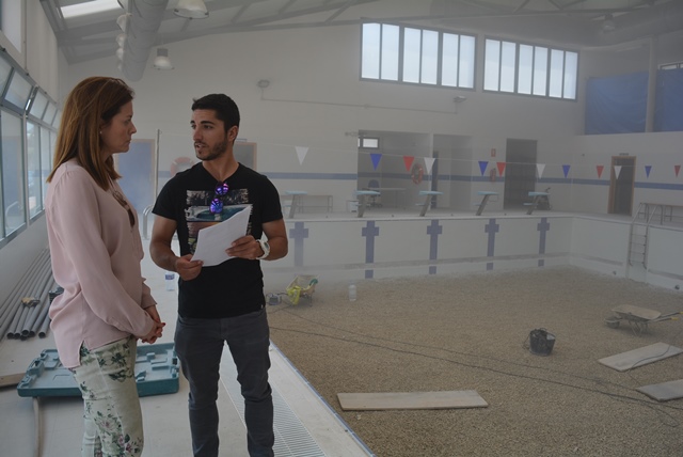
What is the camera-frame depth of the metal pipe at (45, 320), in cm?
341.9
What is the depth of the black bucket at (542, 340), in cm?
505.9
